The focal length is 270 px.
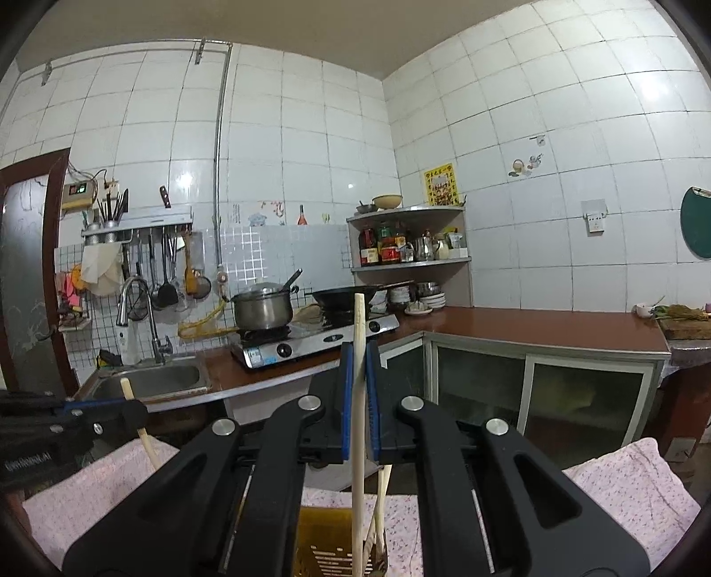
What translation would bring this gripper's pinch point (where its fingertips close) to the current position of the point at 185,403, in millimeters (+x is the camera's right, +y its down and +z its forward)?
(-507, 322, 515)

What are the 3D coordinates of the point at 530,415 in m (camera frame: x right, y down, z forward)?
(0.692, 0.525, 0.832)

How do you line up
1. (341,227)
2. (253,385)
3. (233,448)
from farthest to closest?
1. (341,227)
2. (253,385)
3. (233,448)

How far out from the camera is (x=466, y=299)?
166.4 cm

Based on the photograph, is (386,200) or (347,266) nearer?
(386,200)

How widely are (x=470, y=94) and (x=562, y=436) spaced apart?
1951 mm

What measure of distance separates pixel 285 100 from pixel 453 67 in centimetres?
119.2

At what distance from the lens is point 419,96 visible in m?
1.689

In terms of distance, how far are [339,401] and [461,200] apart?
1.756 m

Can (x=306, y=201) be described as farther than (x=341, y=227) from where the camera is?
No

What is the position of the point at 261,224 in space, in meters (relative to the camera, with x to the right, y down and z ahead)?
(-0.505, -0.315, 1.391)

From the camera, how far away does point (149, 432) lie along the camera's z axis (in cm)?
60.4

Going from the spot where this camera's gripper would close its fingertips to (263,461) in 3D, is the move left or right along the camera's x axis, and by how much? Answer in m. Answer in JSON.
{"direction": "left", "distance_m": 0.024}

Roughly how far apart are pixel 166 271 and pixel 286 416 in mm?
1262

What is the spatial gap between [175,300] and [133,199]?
1.892 feet

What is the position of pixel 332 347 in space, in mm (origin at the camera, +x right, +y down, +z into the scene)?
(-90, 256, 1069)

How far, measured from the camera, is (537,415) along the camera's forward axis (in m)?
0.811

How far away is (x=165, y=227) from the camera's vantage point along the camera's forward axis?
1.021 meters

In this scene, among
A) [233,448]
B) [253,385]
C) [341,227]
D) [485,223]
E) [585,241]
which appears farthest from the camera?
[341,227]

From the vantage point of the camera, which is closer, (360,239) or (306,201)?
(306,201)

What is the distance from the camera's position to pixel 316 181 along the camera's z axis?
5.228 ft

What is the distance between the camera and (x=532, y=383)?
0.825m

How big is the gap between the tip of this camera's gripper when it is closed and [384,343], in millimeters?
1028

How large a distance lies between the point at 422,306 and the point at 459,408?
66.7 centimetres

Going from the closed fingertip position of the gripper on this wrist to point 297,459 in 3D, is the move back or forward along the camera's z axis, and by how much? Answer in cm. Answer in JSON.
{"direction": "back", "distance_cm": 7.2}

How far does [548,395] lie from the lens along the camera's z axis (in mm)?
782

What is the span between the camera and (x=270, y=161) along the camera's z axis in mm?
1416
